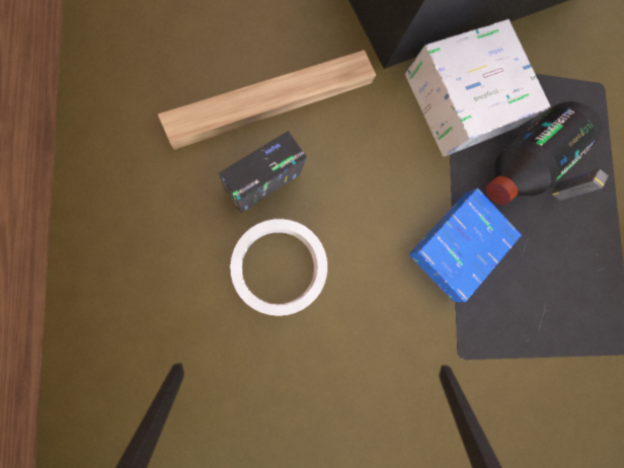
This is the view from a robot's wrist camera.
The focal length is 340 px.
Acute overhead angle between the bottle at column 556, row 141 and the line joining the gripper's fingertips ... 40°
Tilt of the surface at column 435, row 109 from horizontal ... 90°
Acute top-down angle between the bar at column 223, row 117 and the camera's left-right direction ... 25°
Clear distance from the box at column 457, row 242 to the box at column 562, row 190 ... 0.092 m
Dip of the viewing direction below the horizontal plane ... 77°
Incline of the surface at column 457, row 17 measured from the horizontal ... 90°
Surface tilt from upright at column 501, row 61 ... 90°
